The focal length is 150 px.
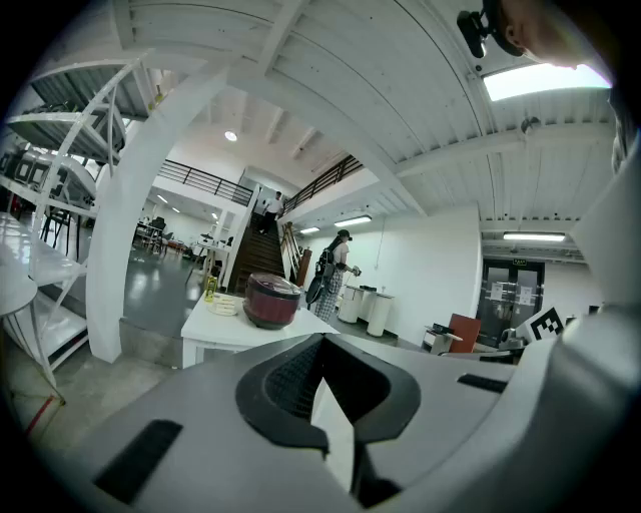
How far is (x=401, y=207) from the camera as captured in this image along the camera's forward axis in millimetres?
2942

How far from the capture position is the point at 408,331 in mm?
2334

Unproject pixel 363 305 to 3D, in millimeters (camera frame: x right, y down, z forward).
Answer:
(987, 1053, 3326)

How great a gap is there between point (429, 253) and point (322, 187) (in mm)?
3186

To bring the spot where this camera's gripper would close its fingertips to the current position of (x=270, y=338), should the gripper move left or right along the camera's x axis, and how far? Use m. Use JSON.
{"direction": "left", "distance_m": 0.218}

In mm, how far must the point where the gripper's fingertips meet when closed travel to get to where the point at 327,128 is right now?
2000

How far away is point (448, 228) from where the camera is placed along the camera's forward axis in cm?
217.1

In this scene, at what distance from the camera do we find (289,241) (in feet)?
15.327

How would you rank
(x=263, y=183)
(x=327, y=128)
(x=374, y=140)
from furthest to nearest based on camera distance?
1. (x=263, y=183)
2. (x=374, y=140)
3. (x=327, y=128)

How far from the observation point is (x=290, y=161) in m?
7.000

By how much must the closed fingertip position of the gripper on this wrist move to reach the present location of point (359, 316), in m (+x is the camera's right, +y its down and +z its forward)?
(0.897, 1.266, 3.222)

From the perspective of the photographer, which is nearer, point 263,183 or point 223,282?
point 223,282

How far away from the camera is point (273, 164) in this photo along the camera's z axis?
262.05 inches

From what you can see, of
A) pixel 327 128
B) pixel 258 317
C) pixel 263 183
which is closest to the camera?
pixel 258 317

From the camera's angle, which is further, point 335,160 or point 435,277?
point 335,160

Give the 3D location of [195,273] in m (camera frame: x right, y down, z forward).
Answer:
(-2.388, 0.266, 2.444)

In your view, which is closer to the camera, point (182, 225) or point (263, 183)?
point (182, 225)

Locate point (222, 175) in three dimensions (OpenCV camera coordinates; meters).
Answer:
(-4.346, -3.745, 5.628)

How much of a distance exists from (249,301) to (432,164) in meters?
2.340

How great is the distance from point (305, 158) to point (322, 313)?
24.880ft

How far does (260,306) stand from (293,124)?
7.308m

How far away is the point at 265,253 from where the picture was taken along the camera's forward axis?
14.282 feet

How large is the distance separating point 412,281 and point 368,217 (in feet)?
5.116

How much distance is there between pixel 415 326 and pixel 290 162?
838.5 centimetres

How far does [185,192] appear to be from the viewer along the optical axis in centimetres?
476.7

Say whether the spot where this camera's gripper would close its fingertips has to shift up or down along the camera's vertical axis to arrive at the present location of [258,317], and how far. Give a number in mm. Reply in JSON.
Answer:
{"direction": "down", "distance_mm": 198}

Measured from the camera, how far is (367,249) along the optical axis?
3.667 metres
